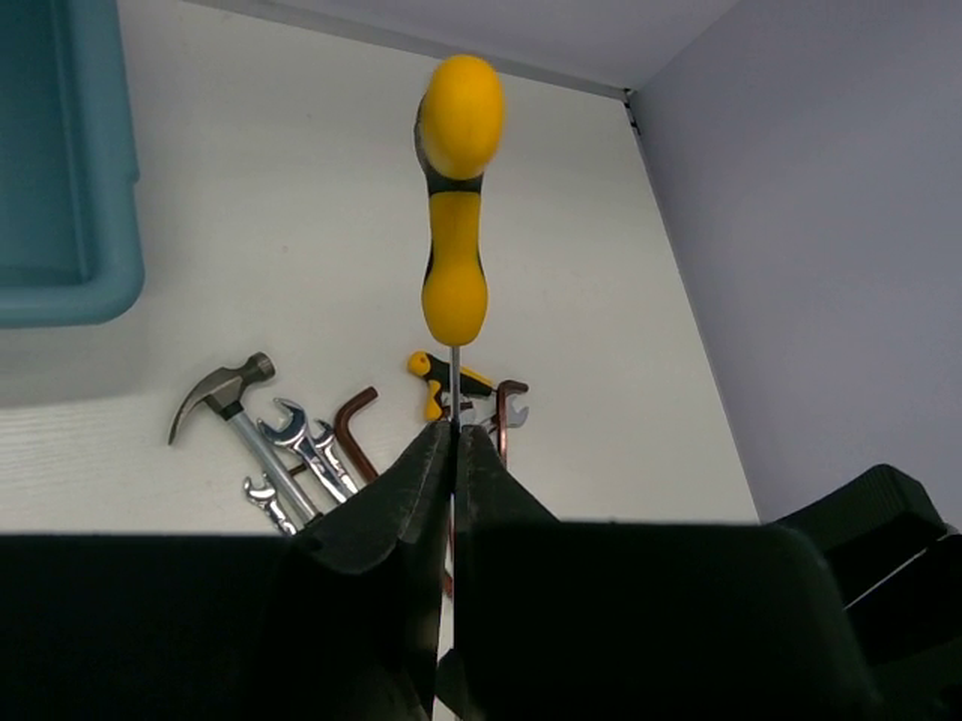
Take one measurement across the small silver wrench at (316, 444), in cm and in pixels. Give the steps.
Physical size ≈ 3.1 cm
Endpoints: (302, 461), (331, 428)
Size in the image = sqrt((331 - 302)^2 + (461 - 428)^2) = 44 px
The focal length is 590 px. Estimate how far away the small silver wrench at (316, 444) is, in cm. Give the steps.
Depth = focal length * physical size / size in the image = 590 * 3.1 / 44 = 41.6 cm
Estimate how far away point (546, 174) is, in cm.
63.7
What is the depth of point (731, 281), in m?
0.720
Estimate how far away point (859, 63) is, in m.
0.584
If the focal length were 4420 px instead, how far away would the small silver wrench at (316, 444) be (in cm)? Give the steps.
Depth = focal length * physical size / size in the image = 4420 * 3.1 / 44 = 311.4 cm
